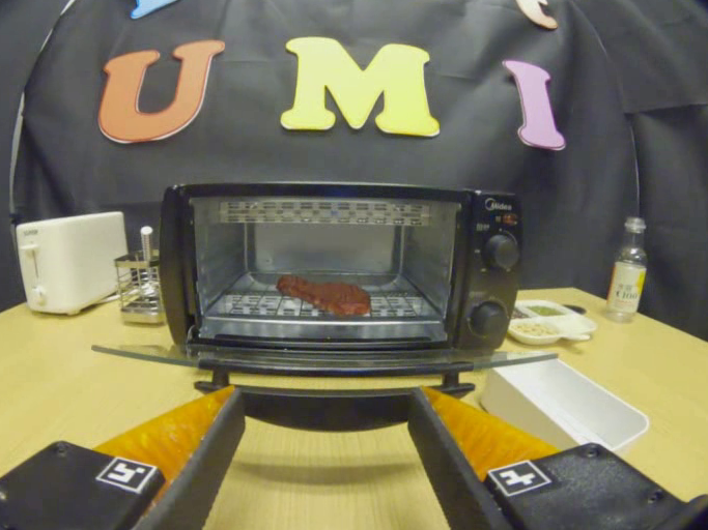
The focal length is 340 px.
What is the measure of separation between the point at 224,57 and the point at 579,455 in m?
0.882

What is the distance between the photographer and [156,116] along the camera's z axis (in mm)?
589

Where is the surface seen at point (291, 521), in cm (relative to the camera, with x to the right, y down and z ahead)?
(-3.2, 16.4, 13.3)

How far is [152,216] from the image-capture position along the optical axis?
0.623m

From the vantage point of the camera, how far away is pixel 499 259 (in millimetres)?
294

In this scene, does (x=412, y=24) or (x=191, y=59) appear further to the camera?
(x=412, y=24)

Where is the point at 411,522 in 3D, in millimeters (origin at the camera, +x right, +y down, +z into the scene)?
(36, 168, 137)

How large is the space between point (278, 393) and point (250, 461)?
9.8 centimetres

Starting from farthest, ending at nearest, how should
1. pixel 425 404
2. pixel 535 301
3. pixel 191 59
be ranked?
1. pixel 191 59
2. pixel 535 301
3. pixel 425 404

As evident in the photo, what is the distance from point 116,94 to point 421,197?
2.569 feet

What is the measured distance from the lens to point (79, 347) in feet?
0.957

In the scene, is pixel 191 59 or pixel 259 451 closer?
pixel 259 451

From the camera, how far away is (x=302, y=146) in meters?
0.653

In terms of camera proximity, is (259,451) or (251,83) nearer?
(259,451)

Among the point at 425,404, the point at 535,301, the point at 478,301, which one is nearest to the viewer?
the point at 425,404

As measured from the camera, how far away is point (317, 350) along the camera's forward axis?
0.308 m

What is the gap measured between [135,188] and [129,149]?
0.110 metres

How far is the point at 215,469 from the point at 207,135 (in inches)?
27.88

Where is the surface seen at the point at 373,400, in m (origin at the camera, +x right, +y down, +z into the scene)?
(0.010, 0.070, 0.142)

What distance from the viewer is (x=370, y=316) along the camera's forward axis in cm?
35.1

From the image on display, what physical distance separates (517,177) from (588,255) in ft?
1.141

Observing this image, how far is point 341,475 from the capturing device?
176 mm

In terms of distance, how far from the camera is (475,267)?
304 millimetres
